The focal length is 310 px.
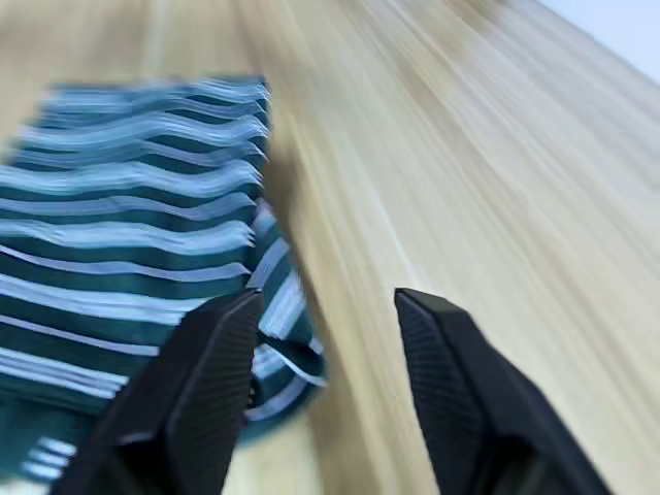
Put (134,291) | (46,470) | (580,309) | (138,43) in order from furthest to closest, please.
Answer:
(138,43)
(580,309)
(134,291)
(46,470)

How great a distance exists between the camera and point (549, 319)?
0.205 meters

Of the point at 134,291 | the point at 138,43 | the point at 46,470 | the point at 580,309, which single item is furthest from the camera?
the point at 138,43

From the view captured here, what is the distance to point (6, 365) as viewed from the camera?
0.125m

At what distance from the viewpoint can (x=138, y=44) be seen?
303mm

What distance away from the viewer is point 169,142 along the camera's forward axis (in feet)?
0.670

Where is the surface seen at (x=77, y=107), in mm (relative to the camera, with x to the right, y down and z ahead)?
(-174, -109, 215)

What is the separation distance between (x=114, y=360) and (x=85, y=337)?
0.018 meters

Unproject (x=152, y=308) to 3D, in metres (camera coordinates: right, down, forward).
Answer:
(-0.084, 0.020, 0.147)

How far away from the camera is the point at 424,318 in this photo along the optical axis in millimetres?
76

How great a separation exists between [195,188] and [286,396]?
13.2 centimetres

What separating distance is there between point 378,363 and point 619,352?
0.165 metres

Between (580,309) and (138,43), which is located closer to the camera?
(580,309)

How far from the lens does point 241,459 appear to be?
0.129 meters

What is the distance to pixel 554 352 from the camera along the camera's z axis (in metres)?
0.190

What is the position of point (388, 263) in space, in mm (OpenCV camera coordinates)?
(38, -1, 207)

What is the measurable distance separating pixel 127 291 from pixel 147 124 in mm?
125

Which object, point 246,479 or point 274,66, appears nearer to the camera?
point 246,479

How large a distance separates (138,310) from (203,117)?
144 millimetres

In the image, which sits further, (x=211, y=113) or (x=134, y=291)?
(x=211, y=113)

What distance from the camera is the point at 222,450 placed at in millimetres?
70

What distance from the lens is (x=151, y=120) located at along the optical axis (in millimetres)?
212

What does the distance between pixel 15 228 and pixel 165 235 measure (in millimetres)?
72
